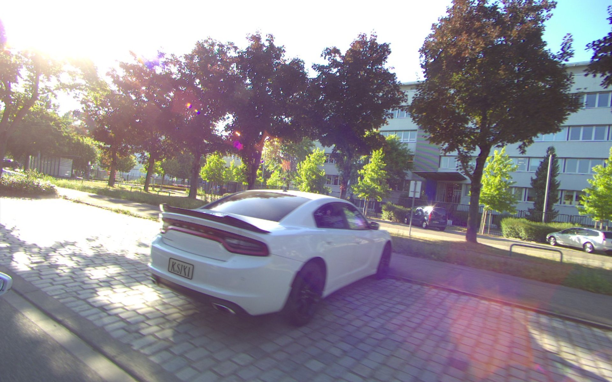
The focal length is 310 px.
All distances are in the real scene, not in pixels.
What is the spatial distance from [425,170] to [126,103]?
37.9 meters

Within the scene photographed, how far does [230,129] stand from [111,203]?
728 cm

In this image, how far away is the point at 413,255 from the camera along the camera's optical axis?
877 cm

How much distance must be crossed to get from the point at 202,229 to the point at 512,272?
25.5 feet

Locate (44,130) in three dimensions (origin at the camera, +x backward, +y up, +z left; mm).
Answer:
(-38381, 8096, 32127)

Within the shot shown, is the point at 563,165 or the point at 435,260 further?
the point at 563,165

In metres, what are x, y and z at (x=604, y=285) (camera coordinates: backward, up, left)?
(-7.05, -1.86, -6.67)

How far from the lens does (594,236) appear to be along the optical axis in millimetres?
19685

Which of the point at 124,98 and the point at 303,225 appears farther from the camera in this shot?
the point at 124,98

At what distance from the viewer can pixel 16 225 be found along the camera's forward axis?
776 centimetres

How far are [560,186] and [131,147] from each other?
46.1m

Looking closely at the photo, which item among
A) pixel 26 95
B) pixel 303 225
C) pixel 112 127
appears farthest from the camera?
pixel 112 127

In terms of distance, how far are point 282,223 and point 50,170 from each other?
5291 centimetres

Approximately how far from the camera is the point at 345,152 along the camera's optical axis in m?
17.1

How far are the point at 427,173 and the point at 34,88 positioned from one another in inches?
1500

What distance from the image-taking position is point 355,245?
4.71m

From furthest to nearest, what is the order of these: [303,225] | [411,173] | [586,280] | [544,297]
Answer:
1. [411,173]
2. [586,280]
3. [544,297]
4. [303,225]

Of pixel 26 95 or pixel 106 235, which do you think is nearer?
pixel 106 235

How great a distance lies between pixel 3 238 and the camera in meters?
6.20

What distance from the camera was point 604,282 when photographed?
22.6 feet

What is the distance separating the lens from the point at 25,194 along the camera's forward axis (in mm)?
13946

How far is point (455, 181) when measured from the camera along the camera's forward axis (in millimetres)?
43496

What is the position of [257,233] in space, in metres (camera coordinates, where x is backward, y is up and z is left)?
(-3.00, -0.31, 0.48)
